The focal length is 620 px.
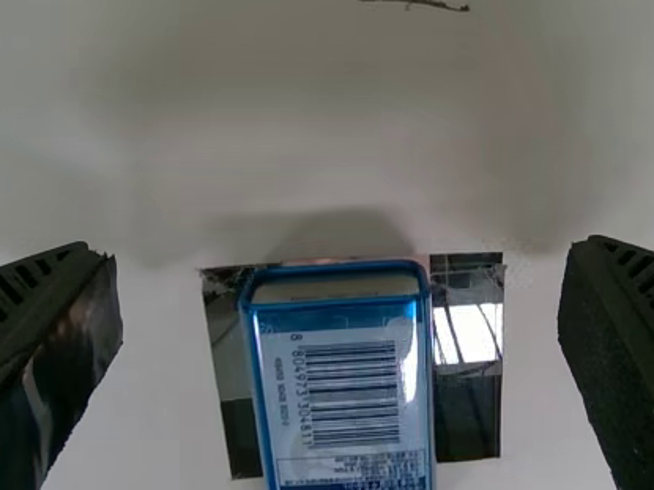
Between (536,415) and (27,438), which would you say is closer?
(27,438)

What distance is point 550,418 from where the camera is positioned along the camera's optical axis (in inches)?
6.22

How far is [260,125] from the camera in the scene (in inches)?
5.14

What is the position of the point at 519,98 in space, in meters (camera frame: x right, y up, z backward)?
(0.041, 0.031, -0.126)

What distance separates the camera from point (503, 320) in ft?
0.483

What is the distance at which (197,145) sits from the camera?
0.133m

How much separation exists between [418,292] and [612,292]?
1.55 inches

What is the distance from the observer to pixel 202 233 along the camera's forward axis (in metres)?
0.141

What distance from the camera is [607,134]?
0.128 meters

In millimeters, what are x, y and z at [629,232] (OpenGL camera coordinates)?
(70, 3, -137)

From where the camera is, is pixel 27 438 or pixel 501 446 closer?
pixel 27 438

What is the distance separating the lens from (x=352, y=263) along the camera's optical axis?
5.54 inches

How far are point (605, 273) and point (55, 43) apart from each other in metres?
0.114

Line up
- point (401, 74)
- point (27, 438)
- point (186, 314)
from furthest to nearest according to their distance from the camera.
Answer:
1. point (186, 314)
2. point (401, 74)
3. point (27, 438)

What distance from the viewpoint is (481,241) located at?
0.457 feet

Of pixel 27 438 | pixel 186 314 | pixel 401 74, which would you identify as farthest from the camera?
pixel 186 314

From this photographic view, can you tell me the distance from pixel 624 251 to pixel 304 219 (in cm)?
6.7

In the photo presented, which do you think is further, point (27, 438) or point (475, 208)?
point (475, 208)

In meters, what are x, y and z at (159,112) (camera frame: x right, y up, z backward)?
(-0.035, 0.028, -0.130)

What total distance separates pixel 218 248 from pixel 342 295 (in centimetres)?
3.3

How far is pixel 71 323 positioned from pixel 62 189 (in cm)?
4.6

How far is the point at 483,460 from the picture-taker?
0.538 feet
